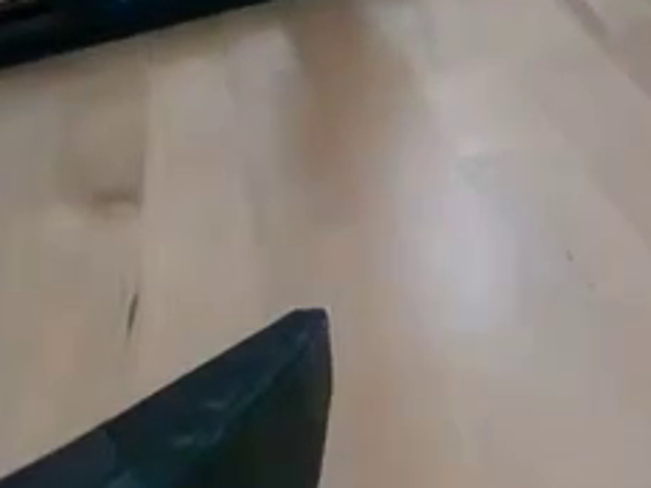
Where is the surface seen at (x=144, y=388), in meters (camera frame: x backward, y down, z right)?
(-0.338, 0.050, -0.061)

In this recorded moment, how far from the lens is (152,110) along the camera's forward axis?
1.700 feet

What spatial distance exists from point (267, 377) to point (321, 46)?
0.465 m

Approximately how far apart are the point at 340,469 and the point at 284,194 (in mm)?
162

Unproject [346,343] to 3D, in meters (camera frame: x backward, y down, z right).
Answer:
(-0.329, 0.035, 0.009)

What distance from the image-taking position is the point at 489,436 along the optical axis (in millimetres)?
279

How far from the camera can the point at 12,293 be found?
0.405m

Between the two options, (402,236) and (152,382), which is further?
(402,236)

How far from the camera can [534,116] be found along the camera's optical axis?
0.420 meters

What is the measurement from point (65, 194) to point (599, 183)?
25.4cm

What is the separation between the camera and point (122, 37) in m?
0.613

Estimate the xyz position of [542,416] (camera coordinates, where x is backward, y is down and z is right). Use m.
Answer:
(-0.279, 0.054, 0.068)

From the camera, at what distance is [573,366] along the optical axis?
29.1 cm

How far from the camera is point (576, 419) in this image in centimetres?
27.5

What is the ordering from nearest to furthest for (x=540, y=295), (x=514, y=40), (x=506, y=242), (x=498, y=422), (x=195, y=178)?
1. (x=498, y=422)
2. (x=540, y=295)
3. (x=506, y=242)
4. (x=195, y=178)
5. (x=514, y=40)

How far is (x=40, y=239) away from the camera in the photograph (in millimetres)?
435

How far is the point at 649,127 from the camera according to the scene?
388 millimetres

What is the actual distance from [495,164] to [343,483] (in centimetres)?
17.1

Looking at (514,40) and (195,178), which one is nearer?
(195,178)

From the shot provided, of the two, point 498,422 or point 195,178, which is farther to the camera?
point 195,178

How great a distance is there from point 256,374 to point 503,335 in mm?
234

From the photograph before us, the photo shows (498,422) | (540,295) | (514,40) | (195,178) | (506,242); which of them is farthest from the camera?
(514,40)

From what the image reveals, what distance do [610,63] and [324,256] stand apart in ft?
0.609
